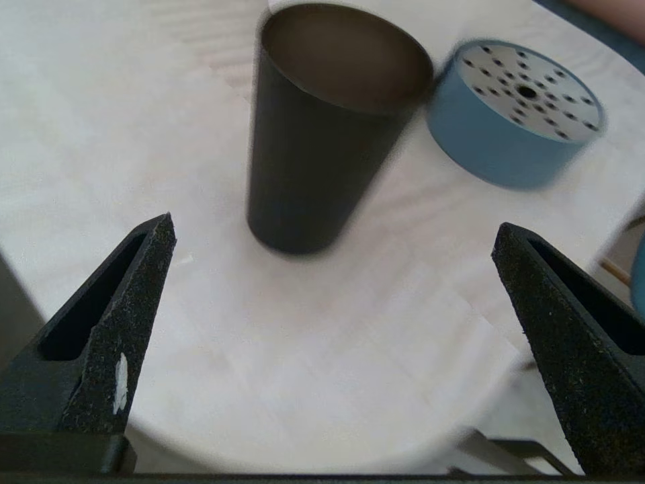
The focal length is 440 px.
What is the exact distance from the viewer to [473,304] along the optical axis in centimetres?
28.4

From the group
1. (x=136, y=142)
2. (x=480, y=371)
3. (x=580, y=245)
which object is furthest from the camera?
(x=580, y=245)

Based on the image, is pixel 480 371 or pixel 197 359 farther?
pixel 480 371

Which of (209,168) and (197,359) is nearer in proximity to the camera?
(197,359)

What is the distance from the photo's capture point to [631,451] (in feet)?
0.265

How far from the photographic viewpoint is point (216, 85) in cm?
35.7

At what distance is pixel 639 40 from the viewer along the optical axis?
41.55 inches

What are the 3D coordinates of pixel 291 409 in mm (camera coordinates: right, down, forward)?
(-16, 83, 217)

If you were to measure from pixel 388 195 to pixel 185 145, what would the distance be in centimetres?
15.1

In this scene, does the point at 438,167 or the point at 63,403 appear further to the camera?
the point at 438,167

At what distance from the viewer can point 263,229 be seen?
26.2 centimetres

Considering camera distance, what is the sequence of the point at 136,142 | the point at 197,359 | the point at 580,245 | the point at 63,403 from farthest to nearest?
the point at 580,245 > the point at 136,142 > the point at 197,359 > the point at 63,403

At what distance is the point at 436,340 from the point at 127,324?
201mm

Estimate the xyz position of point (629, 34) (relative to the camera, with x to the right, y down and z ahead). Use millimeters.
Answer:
(708, -480, 1055)

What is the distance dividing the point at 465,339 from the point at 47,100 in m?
0.327

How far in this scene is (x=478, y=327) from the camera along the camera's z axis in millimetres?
275

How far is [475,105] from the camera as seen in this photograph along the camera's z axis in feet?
1.082

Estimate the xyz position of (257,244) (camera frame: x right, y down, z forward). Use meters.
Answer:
(-0.041, 0.001, 0.271)

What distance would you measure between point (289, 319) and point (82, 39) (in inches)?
11.88

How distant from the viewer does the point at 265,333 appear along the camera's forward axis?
0.237m

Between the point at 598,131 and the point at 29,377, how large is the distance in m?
0.392

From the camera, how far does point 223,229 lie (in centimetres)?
27.1

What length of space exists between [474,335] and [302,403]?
0.382 feet
